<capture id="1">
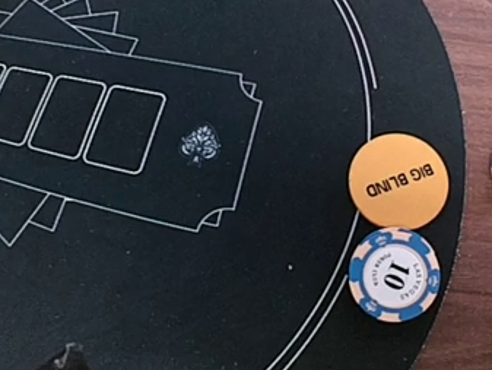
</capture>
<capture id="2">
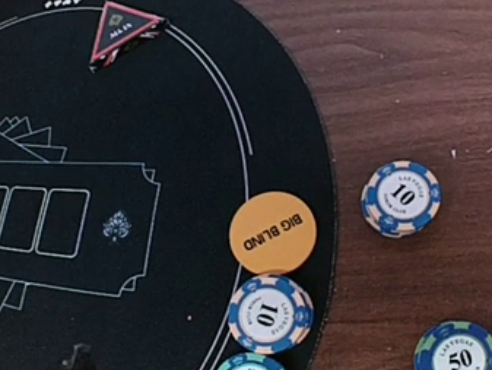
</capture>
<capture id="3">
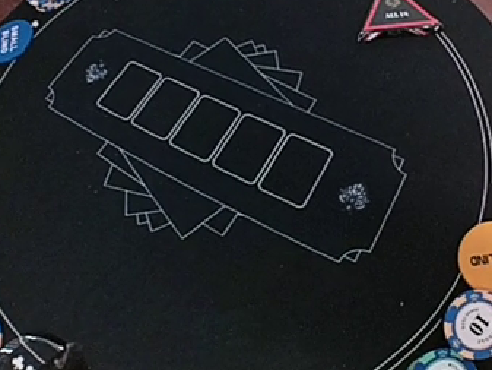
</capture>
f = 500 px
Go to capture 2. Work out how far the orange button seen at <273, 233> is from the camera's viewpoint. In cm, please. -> 27.2 cm
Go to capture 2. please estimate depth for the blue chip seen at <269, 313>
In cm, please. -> 24.5 cm
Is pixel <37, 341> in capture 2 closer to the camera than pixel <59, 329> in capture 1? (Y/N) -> N
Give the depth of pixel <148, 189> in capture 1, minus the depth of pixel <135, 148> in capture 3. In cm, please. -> -10.4 cm
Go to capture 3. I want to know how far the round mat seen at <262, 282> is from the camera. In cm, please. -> 29.4 cm
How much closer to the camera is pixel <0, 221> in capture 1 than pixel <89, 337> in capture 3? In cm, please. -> 5.4 cm
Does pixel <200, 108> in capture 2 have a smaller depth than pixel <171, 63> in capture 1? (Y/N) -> N
